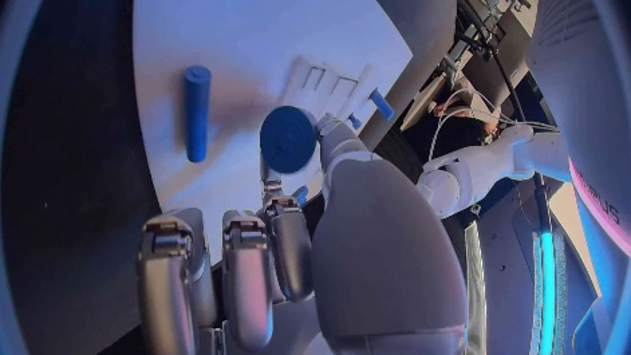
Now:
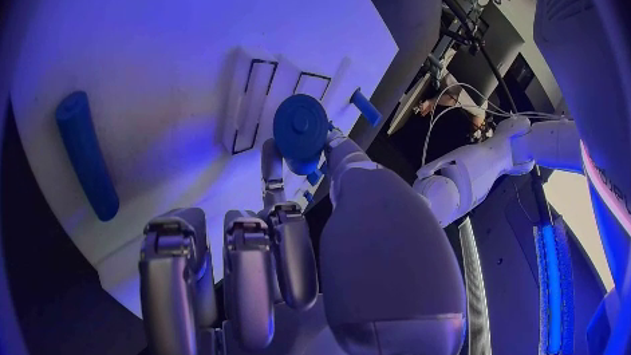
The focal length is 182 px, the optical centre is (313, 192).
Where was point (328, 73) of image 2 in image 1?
[356, 76]
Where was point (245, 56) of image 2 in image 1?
[306, 63]
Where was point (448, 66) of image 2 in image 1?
[463, 68]
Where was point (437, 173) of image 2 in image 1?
[441, 168]
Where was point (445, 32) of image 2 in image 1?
[460, 38]
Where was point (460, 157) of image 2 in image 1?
[463, 156]
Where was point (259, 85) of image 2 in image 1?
[311, 83]
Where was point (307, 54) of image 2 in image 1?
[342, 62]
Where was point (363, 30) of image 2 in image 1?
[384, 42]
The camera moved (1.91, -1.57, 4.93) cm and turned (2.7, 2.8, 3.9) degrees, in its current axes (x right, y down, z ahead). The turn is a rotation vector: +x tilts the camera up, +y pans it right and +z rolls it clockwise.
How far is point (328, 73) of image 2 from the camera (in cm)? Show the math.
In image 1: (356, 76)
Lens distortion: too large to triangulate
Estimated depth ≈ 16.3 cm
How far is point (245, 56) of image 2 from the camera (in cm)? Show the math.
In image 1: (306, 63)
Lens distortion: too large to triangulate
Estimated depth ≈ 8.5 cm
